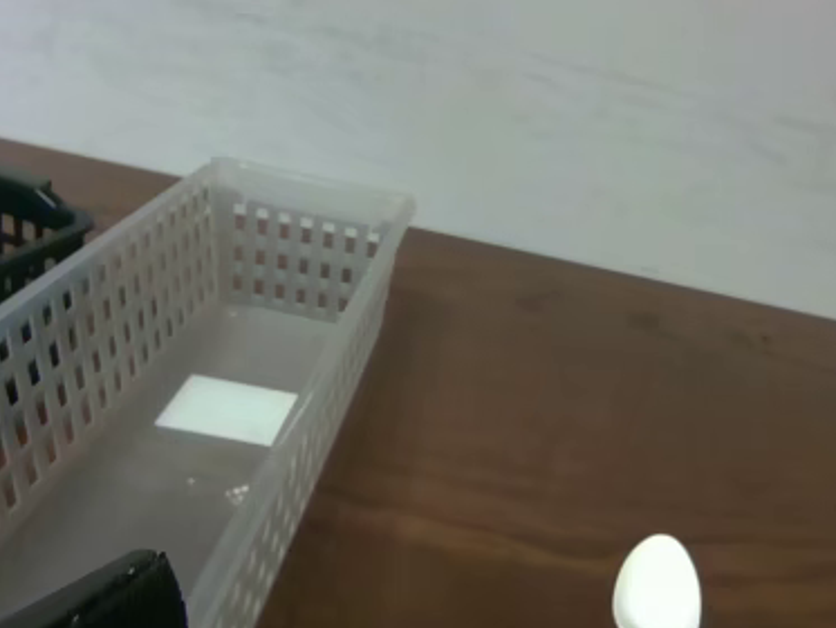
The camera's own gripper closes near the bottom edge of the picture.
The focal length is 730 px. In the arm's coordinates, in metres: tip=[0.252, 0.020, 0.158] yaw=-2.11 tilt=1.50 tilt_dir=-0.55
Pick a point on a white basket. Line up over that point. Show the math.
White basket: pixel (135, 427)
Where the gripper would land: below the image
Error right in the image ≈ -0.156 m
Error up in the image ≈ 0.216 m
Image right, in the arm's axes = (cos(yaw), sin(yaw)) = (cos(-2.11), sin(-2.11)) = (-0.513, -0.858)
Image up, in the arm's axes = (-sin(yaw), cos(yaw)) = (0.858, -0.513)
Move = error right * image right + error up * image up = -0.156 * (-0.513, -0.858) + 0.216 * (0.858, -0.513) = (0.265, 0.023) m
Target = tip + move = (0.252, 0.020) + (0.265, 0.023) = (0.517, 0.043) m
Length of the move = sqrt(0.265^2 + 0.023^2) = 0.266 m
Lined up before the move (within 0.02 m)? 0.266 >= 0.02, so no
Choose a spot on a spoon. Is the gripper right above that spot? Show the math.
Spoon: pixel (653, 613)
Where the gripper would land: below the image
Error right in the image ≈ 0.090 m
Error up in the image ≈ 0.150 m
Image right, in the arm's axes = (cos(yaw), sin(yaw)) = (cos(-2.11), sin(-2.11)) = (-0.513, -0.858)
Image up, in the arm's axes = (-sin(yaw), cos(yaw)) = (0.858, -0.513)
Move = error right * image right + error up * image up = 0.090 * (-0.513, -0.858) + 0.150 * (0.858, -0.513) = (0.083, -0.154) m
Target = tip + move = (0.252, 0.020) + (0.083, -0.154) = (0.335, -0.134) m
Length of the move = sqrt(0.083^2 + (-0.154)^2) = 0.175 m
Lined up (within 0.02 m)? 0.175 >= 0.02, so no
